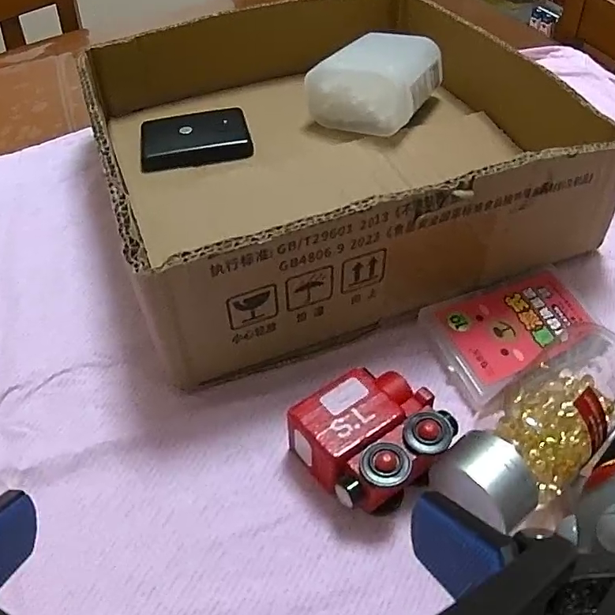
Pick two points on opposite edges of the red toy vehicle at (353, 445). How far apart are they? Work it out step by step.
Physical size ≈ 5.1 cm
Edge pixels: (319, 482), (409, 387)
Apparent size = √((409 - 319)² + (482 - 387)²) = 131 px
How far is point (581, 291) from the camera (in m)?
0.268
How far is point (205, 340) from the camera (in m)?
0.232
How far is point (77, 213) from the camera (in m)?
0.343
